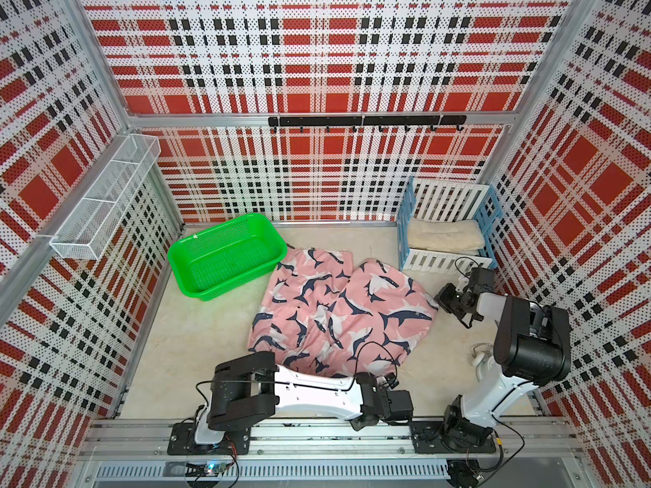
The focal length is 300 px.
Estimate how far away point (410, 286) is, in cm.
102.1
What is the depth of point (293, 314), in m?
0.977
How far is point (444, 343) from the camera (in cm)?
92.4
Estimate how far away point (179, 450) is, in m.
0.727
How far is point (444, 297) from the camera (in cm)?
90.0
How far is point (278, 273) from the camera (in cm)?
100.6
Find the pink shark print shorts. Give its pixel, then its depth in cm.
(315, 310), 96.7 cm
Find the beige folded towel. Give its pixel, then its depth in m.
(423, 234), 1.142 m
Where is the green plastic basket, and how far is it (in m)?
(214, 262), 1.110 m
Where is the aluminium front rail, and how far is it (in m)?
(270, 439), 0.759 m
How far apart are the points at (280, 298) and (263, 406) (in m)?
0.589
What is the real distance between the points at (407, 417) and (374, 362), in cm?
27.7
